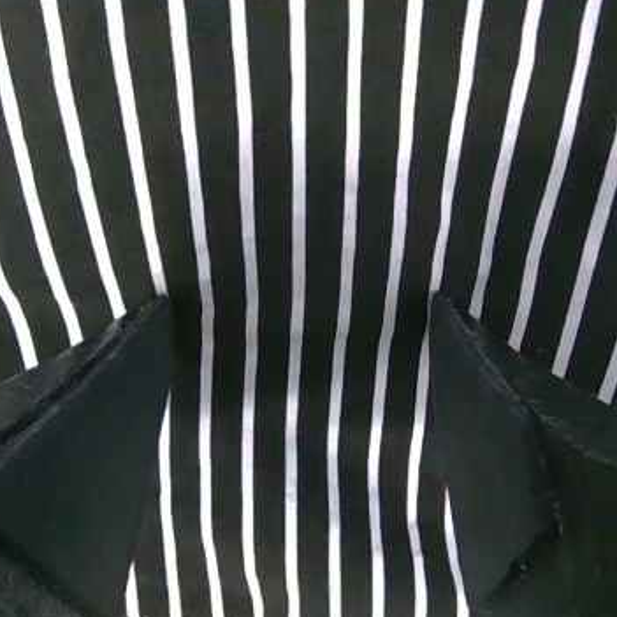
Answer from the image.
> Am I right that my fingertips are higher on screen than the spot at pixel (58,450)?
Yes.
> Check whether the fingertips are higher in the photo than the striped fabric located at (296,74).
No.
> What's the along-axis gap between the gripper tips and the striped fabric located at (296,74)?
2.2cm.
